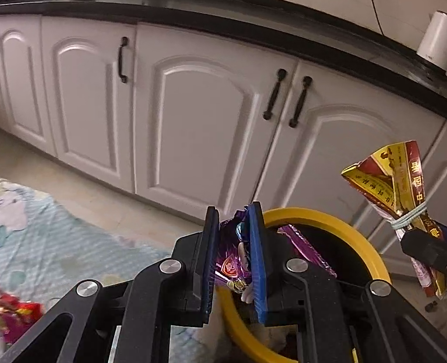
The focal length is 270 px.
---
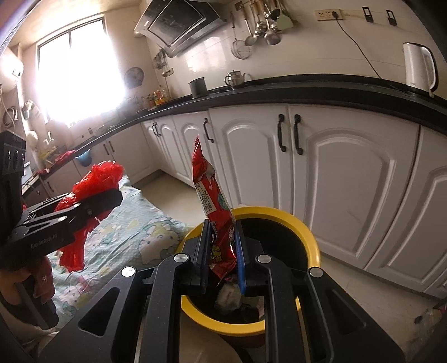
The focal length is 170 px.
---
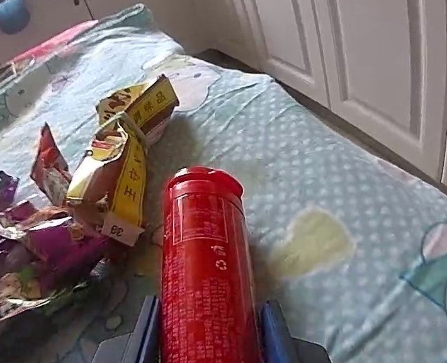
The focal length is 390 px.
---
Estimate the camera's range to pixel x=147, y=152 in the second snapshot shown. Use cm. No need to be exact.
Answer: approx. 174 centimetres
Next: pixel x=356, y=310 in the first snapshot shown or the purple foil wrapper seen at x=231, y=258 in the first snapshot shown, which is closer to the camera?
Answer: pixel x=356, y=310 in the first snapshot shown
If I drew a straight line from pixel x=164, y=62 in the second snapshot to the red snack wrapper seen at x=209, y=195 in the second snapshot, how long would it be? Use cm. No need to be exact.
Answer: approx. 228 centimetres
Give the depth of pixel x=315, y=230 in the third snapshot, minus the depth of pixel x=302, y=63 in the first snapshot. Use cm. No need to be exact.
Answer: -35 centimetres
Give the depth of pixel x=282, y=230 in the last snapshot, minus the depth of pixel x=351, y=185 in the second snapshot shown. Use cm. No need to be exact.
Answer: -24 centimetres
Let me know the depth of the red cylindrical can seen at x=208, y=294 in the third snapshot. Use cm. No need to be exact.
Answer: approx. 11 centimetres
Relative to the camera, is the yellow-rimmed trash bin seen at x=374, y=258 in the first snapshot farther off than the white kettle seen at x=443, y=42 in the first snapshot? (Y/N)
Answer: N
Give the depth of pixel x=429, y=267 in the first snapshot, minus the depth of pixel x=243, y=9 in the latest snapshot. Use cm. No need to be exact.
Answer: -106 centimetres
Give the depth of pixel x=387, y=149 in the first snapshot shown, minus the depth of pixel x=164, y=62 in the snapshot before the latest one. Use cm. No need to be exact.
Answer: -151 centimetres
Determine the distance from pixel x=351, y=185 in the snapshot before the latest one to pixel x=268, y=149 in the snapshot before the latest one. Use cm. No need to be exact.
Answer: approx. 32 centimetres
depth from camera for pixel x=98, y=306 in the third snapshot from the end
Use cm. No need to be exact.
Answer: approx. 7 centimetres
